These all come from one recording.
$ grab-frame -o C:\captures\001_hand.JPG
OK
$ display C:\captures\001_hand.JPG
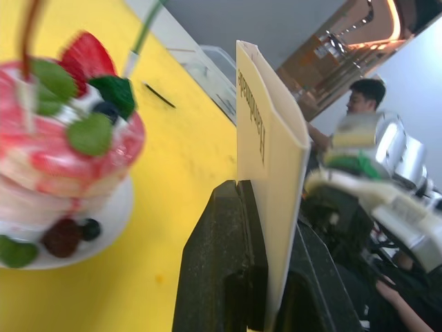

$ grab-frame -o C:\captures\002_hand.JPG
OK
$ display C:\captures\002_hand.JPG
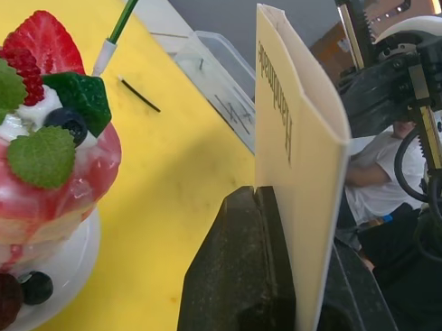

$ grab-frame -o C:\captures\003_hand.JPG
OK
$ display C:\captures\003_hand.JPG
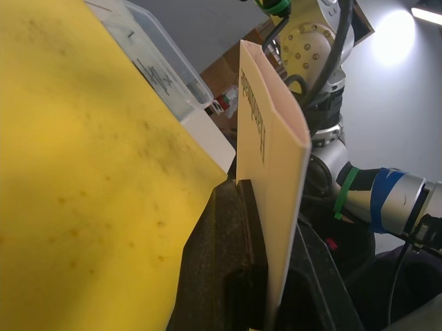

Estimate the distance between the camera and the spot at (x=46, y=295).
5.5 inches
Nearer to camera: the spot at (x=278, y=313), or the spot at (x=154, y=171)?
the spot at (x=278, y=313)
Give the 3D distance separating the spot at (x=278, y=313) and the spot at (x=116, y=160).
8.7 inches
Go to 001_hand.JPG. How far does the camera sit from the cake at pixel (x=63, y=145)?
4.7 inches
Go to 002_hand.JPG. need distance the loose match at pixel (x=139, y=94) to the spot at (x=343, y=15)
7.7 inches
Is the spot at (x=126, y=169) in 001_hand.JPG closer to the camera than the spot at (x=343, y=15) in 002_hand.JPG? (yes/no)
yes
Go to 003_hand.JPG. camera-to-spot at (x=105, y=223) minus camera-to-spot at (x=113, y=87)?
-4.6 inches
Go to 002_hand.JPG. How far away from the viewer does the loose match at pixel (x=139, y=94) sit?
13.2 inches
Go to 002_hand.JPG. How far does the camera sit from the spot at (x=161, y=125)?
13.2 inches
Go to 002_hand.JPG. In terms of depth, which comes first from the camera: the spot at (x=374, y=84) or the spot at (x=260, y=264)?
the spot at (x=260, y=264)
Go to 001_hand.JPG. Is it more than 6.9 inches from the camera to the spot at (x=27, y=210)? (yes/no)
no
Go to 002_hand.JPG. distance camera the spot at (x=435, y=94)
7.4 inches
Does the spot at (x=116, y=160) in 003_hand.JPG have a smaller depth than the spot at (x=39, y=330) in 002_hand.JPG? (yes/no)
no
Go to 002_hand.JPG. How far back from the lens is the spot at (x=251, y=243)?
2.5 inches
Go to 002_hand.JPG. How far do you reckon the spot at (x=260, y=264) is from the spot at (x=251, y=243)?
0.2 inches
